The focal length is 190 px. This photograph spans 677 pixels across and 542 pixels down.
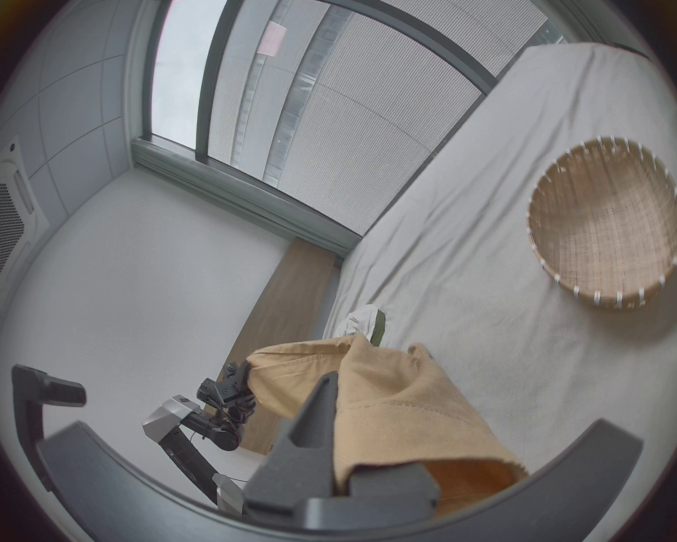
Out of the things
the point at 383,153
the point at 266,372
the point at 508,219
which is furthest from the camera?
the point at 383,153

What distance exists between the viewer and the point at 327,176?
4.255 feet

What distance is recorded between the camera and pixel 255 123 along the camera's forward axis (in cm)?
109.3

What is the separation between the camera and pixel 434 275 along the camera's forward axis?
517 millimetres

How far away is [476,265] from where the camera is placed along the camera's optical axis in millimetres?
389

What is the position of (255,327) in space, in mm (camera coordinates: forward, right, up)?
(1062, -502, -338)

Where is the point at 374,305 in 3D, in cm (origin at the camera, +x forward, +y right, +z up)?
(76.0, 14.9, -14.2)

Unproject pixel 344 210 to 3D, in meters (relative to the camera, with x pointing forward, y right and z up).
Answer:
(1.461, 0.046, 0.475)

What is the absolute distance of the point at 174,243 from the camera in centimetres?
114.9

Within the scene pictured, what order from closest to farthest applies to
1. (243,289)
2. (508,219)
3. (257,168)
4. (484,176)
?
(508,219) < (484,176) < (243,289) < (257,168)

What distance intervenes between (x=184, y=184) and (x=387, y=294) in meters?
1.96

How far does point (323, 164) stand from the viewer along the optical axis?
48.79 inches

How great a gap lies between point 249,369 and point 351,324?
51.9 cm

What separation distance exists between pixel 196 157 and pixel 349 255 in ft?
5.40

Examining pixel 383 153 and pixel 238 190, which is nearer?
pixel 383 153

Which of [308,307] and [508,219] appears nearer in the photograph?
[508,219]

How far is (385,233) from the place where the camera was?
1068 millimetres

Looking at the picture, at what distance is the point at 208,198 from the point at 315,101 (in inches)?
47.70

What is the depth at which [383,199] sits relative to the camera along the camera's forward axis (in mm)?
1308

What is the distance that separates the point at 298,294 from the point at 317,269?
11.07 inches

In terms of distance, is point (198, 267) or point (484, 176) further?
point (198, 267)

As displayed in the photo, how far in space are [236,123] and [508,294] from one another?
5.877ft

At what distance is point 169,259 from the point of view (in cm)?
107.9
